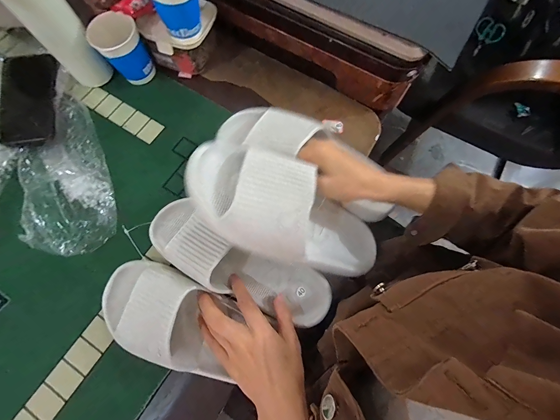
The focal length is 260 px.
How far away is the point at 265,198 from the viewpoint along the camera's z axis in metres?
0.27

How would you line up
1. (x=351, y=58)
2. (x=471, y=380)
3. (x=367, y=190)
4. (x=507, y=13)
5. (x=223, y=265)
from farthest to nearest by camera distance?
(x=507, y=13) > (x=351, y=58) > (x=223, y=265) > (x=367, y=190) > (x=471, y=380)

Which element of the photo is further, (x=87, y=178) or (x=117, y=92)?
(x=117, y=92)

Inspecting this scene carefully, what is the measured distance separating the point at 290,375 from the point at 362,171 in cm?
23.9

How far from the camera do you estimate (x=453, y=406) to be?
0.518ft

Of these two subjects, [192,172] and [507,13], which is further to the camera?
[507,13]

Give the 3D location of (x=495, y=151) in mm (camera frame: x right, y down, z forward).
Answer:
(678, -184, 826)

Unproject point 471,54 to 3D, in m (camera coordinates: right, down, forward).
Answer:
(0.614, -0.496, 0.840)

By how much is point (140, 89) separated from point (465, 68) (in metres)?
0.85

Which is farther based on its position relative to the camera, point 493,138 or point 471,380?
point 493,138

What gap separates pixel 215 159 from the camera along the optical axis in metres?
0.30

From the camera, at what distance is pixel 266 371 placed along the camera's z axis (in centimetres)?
27.7

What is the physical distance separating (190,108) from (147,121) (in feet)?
0.24

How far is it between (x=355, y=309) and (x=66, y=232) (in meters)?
0.41

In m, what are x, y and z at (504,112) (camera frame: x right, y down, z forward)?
(0.642, -0.279, 0.751)

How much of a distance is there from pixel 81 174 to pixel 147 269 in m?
0.18

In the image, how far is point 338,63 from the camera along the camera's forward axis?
0.42 m

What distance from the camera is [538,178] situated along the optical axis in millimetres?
1249

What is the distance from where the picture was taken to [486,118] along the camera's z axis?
0.75m

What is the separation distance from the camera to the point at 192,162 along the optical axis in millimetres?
283

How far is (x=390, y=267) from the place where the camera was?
40.8 centimetres

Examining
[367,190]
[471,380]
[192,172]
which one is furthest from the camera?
[367,190]

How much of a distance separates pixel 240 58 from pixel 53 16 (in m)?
0.27
